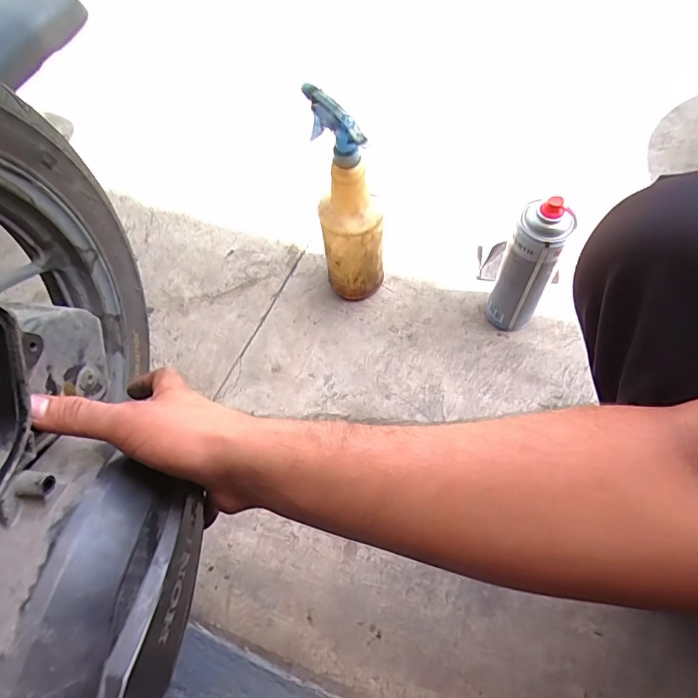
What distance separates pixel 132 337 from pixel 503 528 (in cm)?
46.5

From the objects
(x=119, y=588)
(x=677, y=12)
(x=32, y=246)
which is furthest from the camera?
(x=677, y=12)

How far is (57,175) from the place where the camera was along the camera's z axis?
41.0 centimetres

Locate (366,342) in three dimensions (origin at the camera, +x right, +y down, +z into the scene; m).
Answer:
(0.025, -0.009, 0.689)

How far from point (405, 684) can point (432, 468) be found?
1.264 ft

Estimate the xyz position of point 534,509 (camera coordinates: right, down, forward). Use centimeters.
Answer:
(8.9, 7.7, 23.0)

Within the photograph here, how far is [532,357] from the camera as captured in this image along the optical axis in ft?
2.15

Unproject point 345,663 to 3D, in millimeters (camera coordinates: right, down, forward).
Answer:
(-3, 336, 513)

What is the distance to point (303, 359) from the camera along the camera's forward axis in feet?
2.24

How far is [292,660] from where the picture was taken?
51.6cm

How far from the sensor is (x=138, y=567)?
0.28 metres

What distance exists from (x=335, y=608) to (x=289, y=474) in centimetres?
35.5

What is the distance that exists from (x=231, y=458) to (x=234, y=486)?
0.067 feet

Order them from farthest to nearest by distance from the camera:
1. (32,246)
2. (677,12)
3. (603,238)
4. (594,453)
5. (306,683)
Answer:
(677,12) → (306,683) → (32,246) → (603,238) → (594,453)

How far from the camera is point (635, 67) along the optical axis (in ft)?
2.05

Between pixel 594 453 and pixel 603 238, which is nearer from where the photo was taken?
pixel 594 453

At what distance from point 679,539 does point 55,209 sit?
50.1cm

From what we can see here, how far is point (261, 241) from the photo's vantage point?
0.77 metres

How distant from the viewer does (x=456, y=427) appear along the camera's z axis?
0.852 feet

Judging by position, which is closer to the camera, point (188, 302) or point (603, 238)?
point (603, 238)

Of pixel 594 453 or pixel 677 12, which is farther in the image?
pixel 677 12

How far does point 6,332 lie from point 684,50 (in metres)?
0.87

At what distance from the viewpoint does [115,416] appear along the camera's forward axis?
0.27 meters
